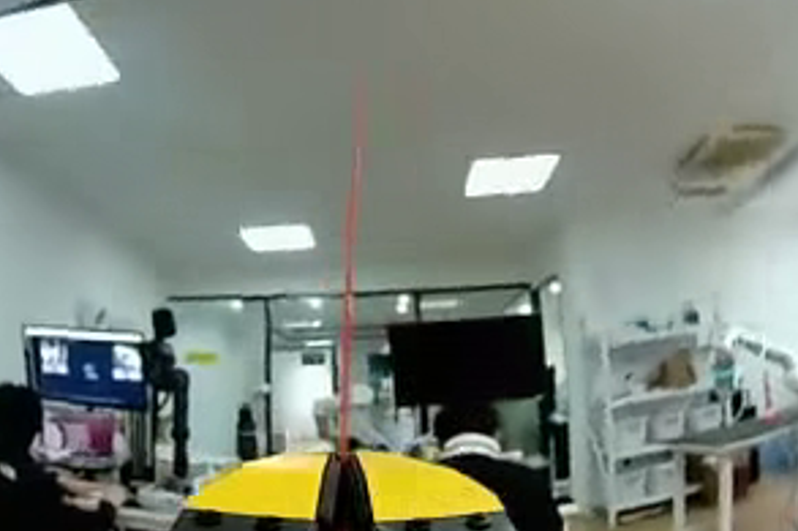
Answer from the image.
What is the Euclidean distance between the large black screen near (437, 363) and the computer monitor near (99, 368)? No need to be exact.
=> 57 in.
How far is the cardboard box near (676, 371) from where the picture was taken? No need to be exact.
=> 152 in.
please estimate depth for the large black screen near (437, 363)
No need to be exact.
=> 85 in.
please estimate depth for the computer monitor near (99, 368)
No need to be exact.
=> 90 in.
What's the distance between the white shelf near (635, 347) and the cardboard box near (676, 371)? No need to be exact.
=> 16 in.
